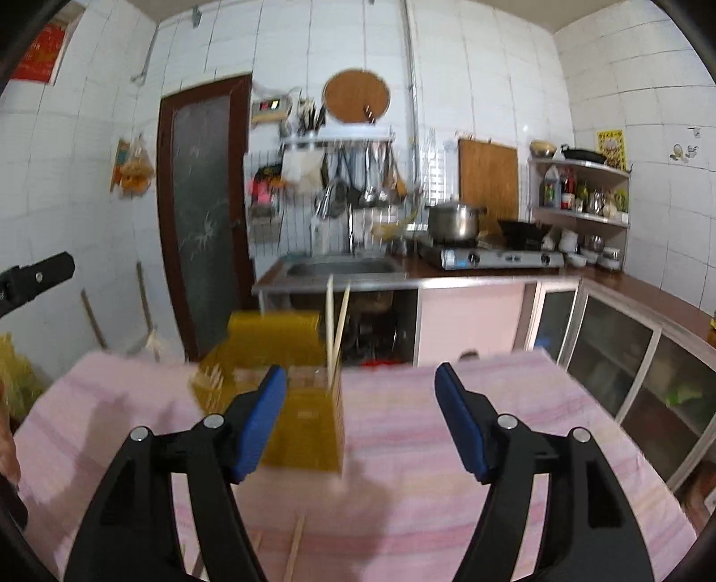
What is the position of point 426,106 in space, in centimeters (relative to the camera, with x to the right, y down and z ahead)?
(38.9, -108.0, 128.7)

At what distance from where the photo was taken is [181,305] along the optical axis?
1.56 metres

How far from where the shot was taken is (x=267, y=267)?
4.978 feet

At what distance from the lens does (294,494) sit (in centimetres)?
23.6

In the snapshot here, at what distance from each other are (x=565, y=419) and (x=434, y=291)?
0.79m

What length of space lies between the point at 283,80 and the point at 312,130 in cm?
40.4

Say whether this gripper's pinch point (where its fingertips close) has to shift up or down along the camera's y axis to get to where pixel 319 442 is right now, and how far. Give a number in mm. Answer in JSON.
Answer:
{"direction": "down", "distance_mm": 114}

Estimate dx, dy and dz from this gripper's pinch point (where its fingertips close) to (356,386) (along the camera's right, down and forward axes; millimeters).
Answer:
(-5, 109, 289)

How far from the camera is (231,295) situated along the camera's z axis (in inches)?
62.08

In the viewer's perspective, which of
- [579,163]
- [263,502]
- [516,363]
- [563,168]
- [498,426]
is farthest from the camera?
[563,168]

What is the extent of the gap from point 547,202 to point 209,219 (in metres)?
2.08

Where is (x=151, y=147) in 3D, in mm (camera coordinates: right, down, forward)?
(-1318, -929, 1189)

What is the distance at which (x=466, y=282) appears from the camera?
1.01 m

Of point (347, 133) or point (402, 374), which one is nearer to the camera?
point (402, 374)

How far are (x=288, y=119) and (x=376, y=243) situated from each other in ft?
2.81

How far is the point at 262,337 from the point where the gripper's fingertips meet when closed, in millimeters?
197

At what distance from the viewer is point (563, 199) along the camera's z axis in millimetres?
1308

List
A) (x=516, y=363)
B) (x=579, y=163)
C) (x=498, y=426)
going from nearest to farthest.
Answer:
(x=498, y=426) → (x=516, y=363) → (x=579, y=163)

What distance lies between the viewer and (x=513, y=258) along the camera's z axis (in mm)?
1086

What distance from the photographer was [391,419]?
349 millimetres

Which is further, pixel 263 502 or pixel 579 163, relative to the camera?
pixel 579 163

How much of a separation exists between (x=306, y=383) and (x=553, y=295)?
127.1cm

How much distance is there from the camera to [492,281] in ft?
3.35

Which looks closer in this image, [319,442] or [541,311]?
[319,442]

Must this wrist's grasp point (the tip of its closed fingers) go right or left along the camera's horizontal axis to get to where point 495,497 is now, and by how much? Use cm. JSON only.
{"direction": "right", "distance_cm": 3.1}

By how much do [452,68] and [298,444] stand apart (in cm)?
192.7

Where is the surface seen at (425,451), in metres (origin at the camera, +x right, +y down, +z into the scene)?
(0.081, 0.193, 0.291)
